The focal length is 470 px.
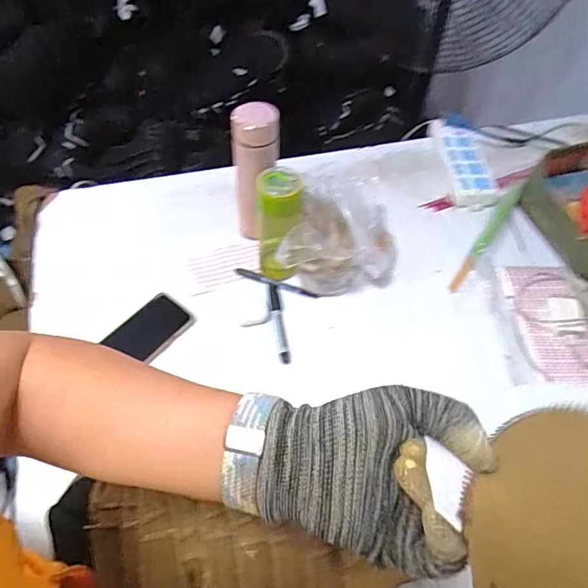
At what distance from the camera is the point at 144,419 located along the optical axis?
11.20 inches

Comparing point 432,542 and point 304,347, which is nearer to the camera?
point 432,542

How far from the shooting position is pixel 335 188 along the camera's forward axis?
2.589 ft

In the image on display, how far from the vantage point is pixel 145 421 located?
0.284 m

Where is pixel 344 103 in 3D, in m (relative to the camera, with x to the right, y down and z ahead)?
(0.189, -0.717, 1.769)

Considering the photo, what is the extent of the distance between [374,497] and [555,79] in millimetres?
1339

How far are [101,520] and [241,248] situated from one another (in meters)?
0.503

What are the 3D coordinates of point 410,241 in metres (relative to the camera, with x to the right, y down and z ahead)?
(0.210, -0.096, 0.865)

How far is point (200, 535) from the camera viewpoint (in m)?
0.415

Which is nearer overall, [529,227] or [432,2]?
[529,227]

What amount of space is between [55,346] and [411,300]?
0.578 meters

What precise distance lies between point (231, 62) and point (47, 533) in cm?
156.0

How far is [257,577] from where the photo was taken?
0.403 m

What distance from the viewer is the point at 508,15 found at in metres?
1.133

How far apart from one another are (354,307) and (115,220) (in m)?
0.462

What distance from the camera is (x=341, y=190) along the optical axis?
77.8cm

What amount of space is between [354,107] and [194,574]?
1.696 metres

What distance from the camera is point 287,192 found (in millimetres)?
641

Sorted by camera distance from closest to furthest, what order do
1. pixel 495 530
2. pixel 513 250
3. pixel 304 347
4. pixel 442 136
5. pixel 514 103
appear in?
pixel 495 530, pixel 304 347, pixel 513 250, pixel 442 136, pixel 514 103

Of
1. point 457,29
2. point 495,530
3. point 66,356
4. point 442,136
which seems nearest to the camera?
point 495,530

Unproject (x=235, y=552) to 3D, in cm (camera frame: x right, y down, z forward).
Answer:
(-5.0, 22.0, 40.8)

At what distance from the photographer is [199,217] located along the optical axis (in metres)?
0.874

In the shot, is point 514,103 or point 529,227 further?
point 514,103
